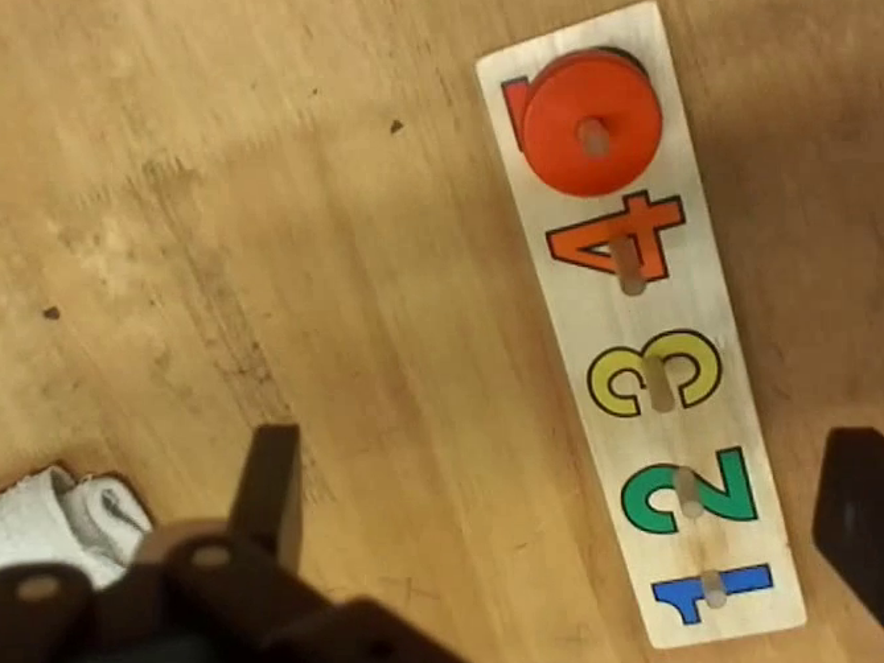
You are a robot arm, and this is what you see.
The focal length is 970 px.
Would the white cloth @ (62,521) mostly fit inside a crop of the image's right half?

No

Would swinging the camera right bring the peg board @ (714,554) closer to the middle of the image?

Yes

